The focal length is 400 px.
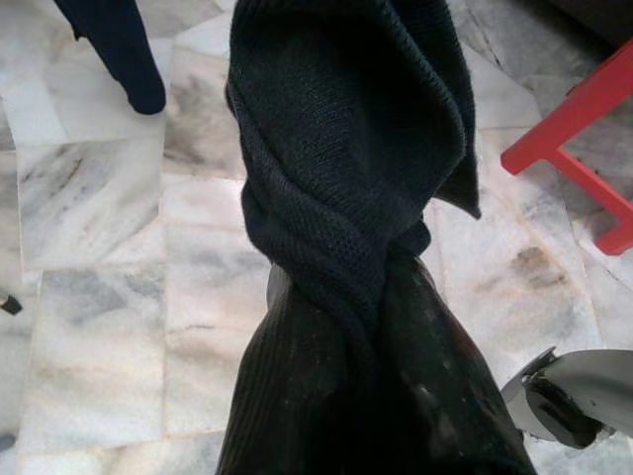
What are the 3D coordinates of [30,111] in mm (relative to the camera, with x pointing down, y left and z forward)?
(-298, 694, 942)

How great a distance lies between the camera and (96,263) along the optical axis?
0.83 m

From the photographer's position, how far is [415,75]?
0.07m

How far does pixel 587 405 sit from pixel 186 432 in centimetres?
65.1

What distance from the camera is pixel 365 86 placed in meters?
0.07

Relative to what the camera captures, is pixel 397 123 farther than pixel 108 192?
No

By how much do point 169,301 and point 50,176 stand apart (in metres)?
0.41

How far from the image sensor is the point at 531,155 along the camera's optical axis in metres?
0.89

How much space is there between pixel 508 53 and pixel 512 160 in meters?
0.34

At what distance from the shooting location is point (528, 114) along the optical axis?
993 mm

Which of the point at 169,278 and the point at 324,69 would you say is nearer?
the point at 324,69

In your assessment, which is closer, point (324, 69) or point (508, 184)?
point (324, 69)

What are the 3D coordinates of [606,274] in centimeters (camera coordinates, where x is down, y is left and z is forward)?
(8.2, -61.4, 85.2)

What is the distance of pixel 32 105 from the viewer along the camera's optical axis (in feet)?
3.11

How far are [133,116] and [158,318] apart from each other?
48.7 cm

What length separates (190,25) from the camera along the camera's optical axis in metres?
1.03

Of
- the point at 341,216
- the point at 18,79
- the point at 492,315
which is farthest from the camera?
the point at 18,79

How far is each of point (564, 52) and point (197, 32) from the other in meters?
0.97

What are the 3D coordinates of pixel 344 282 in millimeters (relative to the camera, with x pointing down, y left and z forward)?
(7, -3, 59)

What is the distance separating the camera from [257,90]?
0.07 m

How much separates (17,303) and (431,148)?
3.173 feet

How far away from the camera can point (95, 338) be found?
77.9 cm

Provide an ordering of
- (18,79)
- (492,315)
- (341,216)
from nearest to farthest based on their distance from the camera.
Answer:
(341,216)
(492,315)
(18,79)
